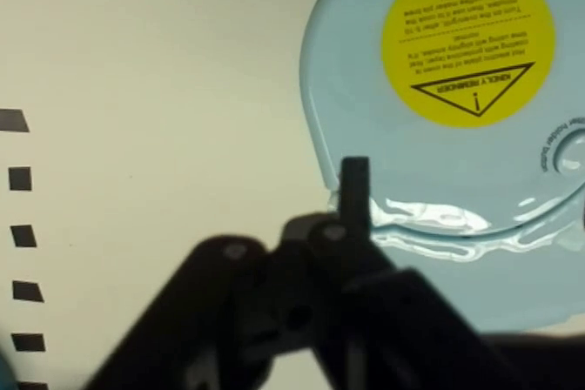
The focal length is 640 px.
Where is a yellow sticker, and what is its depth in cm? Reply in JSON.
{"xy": [468, 43], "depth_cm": 23.9}
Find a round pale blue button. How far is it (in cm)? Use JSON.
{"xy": [574, 151], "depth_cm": 24.9}
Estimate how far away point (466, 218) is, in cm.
26.1
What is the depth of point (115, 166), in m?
0.49
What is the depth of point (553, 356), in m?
0.09
